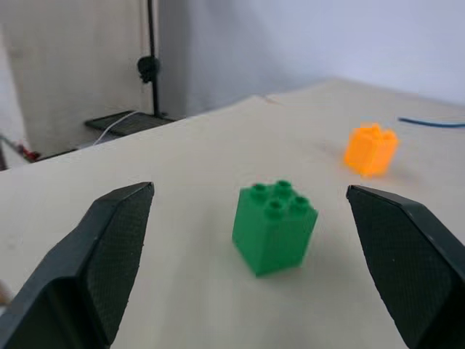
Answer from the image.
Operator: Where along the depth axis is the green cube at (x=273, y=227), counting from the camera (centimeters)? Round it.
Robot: 13 centimeters, roughly.
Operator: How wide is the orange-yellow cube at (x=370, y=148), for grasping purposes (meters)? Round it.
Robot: It's about 0.04 meters across.
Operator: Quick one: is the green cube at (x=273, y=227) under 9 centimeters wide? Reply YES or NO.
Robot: YES.
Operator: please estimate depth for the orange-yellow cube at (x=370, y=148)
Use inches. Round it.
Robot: Looks like 10 inches.
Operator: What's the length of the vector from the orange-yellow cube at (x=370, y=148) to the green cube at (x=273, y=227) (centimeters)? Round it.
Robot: Just about 17 centimeters.
